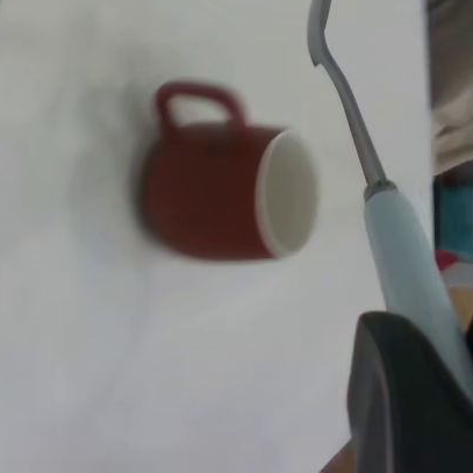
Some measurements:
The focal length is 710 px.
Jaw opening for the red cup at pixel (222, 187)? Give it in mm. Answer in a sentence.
The span of the red cup at pixel (222, 187) from edge to edge is 112 mm.

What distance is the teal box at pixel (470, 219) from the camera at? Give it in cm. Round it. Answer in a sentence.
The teal box at pixel (470, 219) has a depth from the camera of 164 cm.

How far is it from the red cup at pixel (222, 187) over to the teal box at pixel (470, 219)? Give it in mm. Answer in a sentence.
The estimated distance from the teal box at pixel (470, 219) to the red cup at pixel (222, 187) is 1398 mm.

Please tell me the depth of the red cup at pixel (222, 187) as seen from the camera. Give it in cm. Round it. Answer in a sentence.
Along the camera's viewing axis, the red cup at pixel (222, 187) is 41 cm out.

